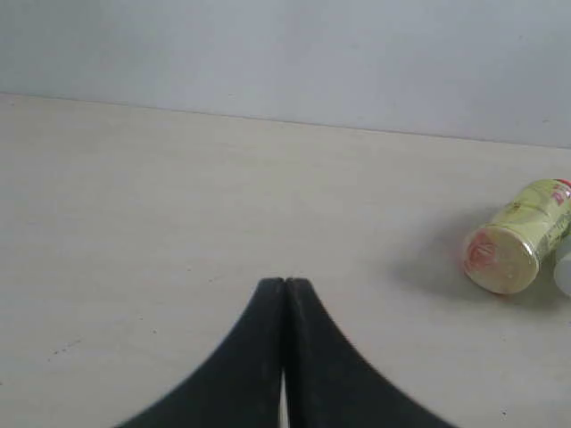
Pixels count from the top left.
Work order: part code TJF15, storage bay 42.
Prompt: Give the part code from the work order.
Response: TJF15

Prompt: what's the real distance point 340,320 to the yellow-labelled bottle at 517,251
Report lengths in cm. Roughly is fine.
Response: ~16 cm

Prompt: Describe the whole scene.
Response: A mostly empty pale surface stretches back to a plain light wall. A yellow-green cylindrical container lies on its side at the right, next to a white object that is cut off by the photo's edge. A dark gripper reaches in from the bottom.

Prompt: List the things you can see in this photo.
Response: A yellow-green cylindrical container on its side, part of a white object, a pale tabletop, a plain wall and a dark gripper.

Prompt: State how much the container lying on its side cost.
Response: The photo can't show its price.

